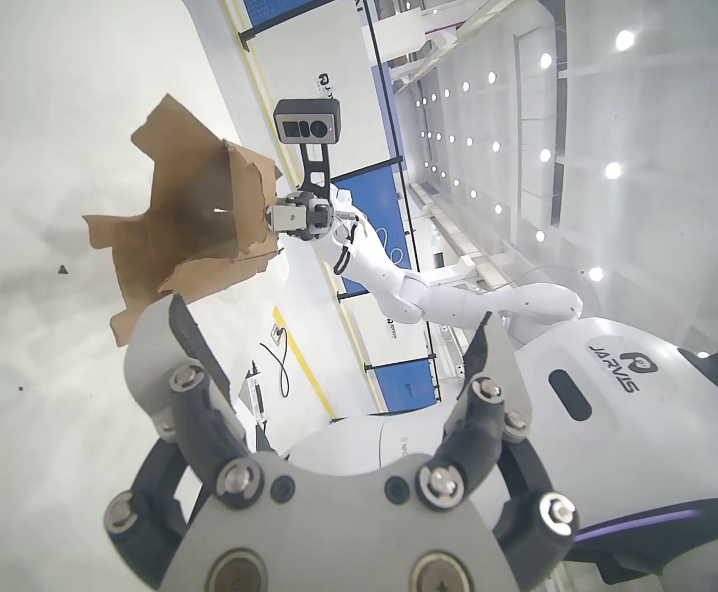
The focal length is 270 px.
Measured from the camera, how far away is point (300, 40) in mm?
2244

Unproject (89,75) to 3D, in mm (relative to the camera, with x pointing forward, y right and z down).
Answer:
(258, -276, -246)

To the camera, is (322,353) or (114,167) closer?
(114,167)

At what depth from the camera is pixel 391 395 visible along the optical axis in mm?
4226

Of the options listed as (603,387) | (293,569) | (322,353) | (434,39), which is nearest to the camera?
(293,569)

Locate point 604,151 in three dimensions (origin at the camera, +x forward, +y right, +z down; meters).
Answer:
(3.314, 3.519, -2.017)

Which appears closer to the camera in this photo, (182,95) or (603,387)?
(603,387)

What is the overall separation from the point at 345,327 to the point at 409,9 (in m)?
5.039

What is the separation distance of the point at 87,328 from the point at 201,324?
0.488ft

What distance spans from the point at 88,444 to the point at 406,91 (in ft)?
26.241

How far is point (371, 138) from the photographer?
8.619 ft

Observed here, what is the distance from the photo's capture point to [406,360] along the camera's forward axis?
418.6 cm

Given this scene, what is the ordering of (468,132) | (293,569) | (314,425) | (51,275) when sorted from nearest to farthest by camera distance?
(293,569) < (51,275) < (314,425) < (468,132)

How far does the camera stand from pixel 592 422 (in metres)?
0.264

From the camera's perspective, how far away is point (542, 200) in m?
4.575

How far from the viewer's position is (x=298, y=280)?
2.444 m

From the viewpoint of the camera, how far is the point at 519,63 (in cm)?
411.2

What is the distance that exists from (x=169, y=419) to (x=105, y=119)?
0.378 metres

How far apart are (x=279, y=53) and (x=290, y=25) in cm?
23.3

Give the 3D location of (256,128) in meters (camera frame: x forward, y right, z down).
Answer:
(2.435, -0.802, -1.607)

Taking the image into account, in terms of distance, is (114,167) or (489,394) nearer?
(489,394)

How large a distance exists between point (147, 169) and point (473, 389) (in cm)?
42.4

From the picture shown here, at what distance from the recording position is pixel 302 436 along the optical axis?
1899 mm
